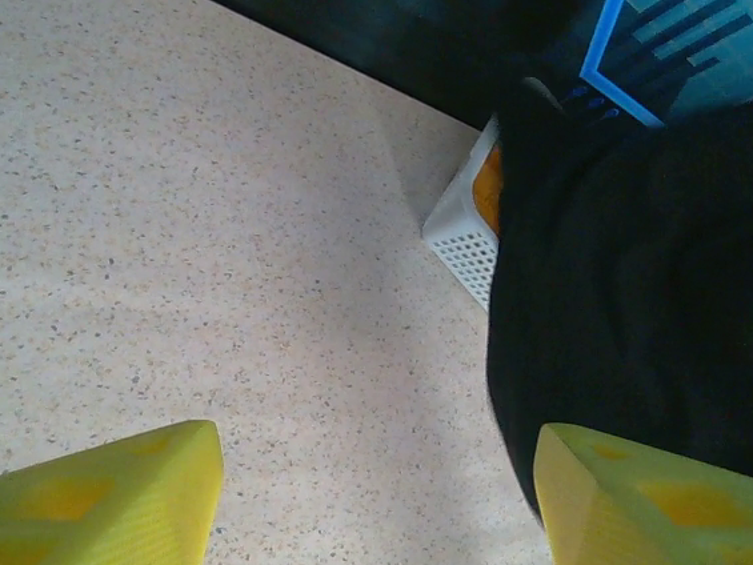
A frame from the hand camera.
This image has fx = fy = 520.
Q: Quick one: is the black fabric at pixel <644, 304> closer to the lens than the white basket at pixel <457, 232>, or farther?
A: closer
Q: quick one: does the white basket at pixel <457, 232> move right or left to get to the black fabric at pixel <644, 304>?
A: right
